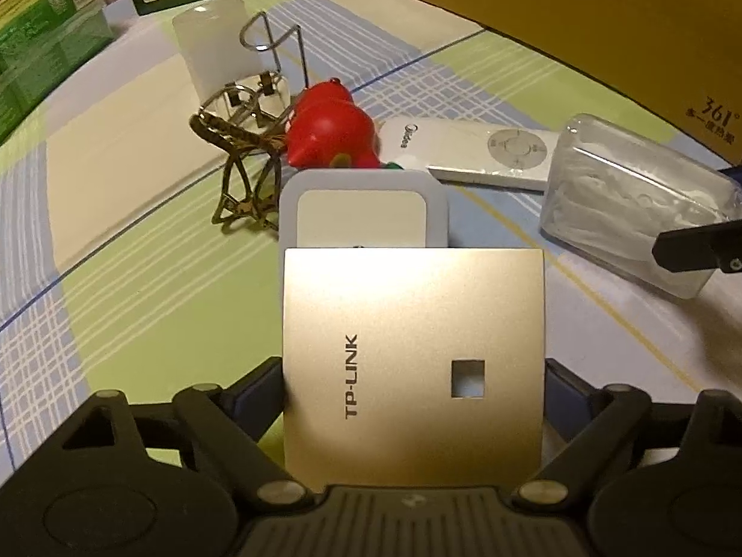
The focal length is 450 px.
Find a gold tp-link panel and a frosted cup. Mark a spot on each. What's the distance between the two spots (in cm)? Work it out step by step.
Gold tp-link panel: pixel (413, 360), depth ≈ 13.8 cm
Frosted cup: pixel (209, 47), depth ≈ 24.3 cm
Offset in the image plane ≈ 21.0 cm
Depth offset = 24.3 - 13.8 = 10.5 cm
Straight-line distance = √(offset in the image plane² + depth offset²) = √(21.0² + 10.5²) = 23.5 cm
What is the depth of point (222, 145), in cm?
19.4
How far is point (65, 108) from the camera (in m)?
0.307
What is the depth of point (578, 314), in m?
0.192
